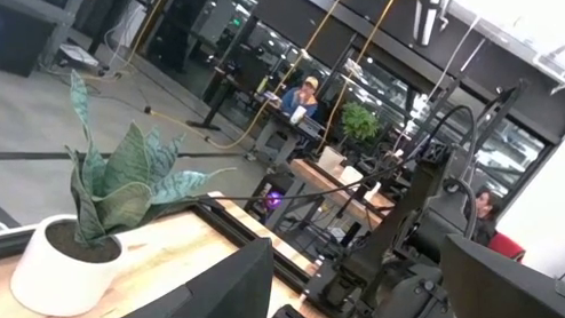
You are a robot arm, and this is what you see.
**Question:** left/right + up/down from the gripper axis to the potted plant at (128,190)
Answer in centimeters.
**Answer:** 19.6 to the left / 6.8 down

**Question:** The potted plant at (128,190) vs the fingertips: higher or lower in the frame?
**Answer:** higher

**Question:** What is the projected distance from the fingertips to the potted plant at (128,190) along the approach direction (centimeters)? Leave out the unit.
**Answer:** 23.4

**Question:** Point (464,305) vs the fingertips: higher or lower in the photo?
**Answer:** lower

